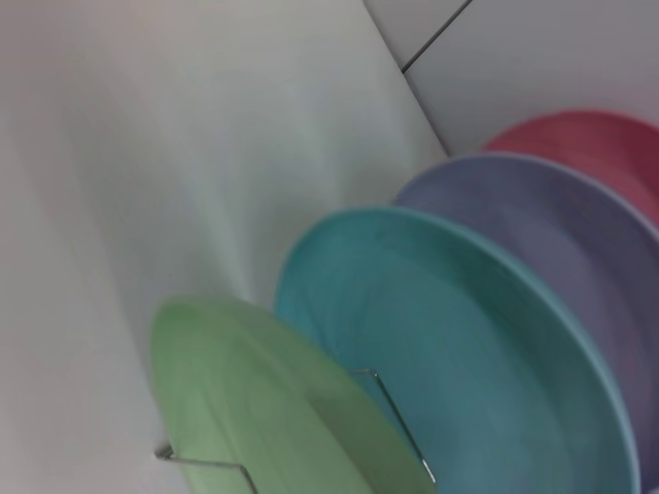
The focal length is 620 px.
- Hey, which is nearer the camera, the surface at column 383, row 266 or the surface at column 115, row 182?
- The surface at column 383, row 266 is closer.
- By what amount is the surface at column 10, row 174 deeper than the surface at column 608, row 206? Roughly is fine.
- My estimate is 5 cm.
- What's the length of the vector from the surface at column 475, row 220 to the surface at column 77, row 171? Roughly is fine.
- It's about 22 cm.
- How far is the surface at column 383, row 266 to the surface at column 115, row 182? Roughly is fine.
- Around 17 cm, point to point.
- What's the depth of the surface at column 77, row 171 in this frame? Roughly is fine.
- I'd say 35 cm.
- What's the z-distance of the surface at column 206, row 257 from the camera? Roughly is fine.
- The surface at column 206, row 257 sits about 37 cm away.
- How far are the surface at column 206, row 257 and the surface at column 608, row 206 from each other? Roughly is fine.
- Roughly 22 cm in a straight line.
